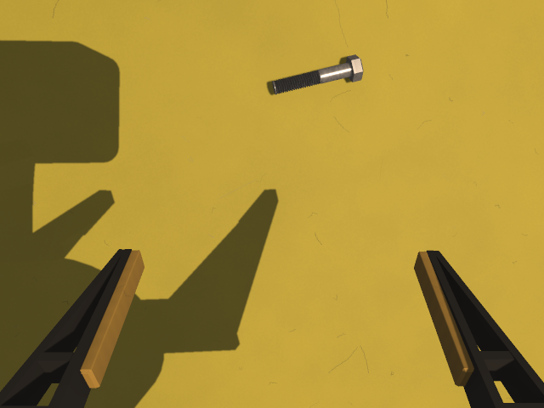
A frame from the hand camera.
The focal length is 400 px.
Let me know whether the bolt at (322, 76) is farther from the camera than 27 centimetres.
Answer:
Nope
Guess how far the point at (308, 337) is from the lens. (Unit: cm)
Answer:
18.5 centimetres.
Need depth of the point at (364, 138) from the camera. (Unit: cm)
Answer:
Around 17.6 centimetres.
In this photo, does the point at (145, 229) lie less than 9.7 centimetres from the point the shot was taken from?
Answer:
Nope
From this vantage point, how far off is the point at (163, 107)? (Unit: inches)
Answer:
6.7 inches, roughly.
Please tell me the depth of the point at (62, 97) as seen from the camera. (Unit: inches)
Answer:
Around 6.6 inches.
